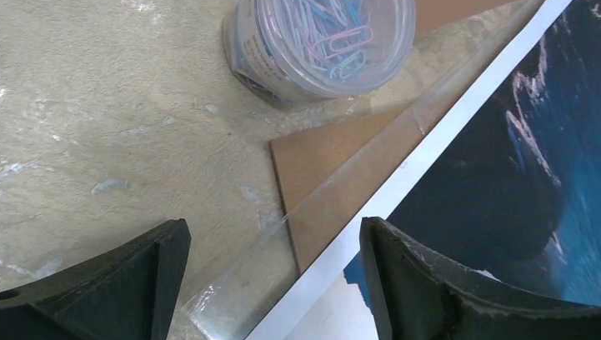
What distance separates the point at (41,188) from the camera?
[1] 212mm
[2] 128mm
[3] 353mm
[4] 77mm
[2] 128mm

What distance separates the point at (187,91) from the camera?
[1] 149mm
[2] 48mm
[3] 27mm
[4] 85mm
[1] 149mm

What distance separates the point at (132,339) from the camera?
[1] 100mm
[2] 59mm
[3] 169mm
[1] 100mm

What distance separates the point at (382,247) from the camera?
[1] 130mm
[2] 183mm
[3] 259mm
[1] 130mm

What distance separates the point at (348,38) from the camera?
[1] 557mm
[2] 133mm
[3] 272mm
[4] 65mm
[2] 133mm

What distance separates the point at (137,191) from the camera?
[1] 307mm
[2] 142mm
[3] 97mm
[4] 209mm
[2] 142mm

